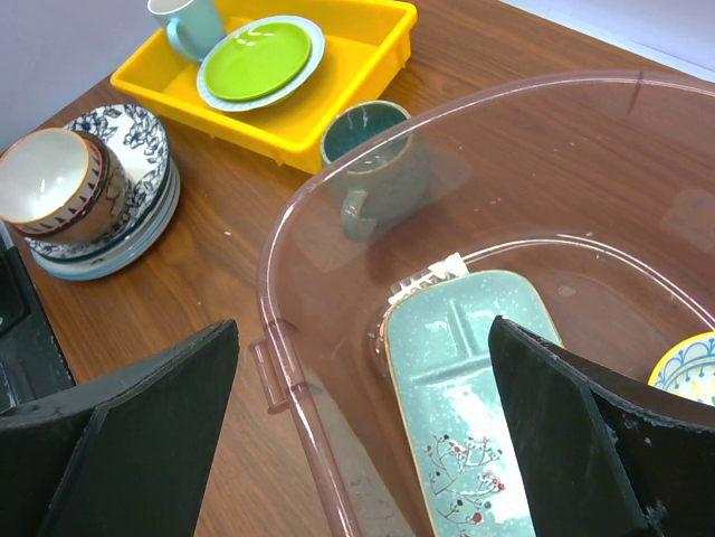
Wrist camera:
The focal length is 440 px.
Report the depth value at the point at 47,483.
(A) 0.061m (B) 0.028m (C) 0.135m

(A) 0.061m

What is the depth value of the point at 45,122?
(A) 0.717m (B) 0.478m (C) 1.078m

(A) 0.717m

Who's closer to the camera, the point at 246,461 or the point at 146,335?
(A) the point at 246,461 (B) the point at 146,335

(A) the point at 246,461

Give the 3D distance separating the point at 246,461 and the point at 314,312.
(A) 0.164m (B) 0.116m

(A) 0.164m

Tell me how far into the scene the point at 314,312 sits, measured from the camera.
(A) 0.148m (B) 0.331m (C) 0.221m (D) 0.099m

(B) 0.331m

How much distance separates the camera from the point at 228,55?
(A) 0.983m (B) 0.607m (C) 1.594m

(B) 0.607m

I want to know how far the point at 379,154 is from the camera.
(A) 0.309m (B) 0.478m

(A) 0.309m

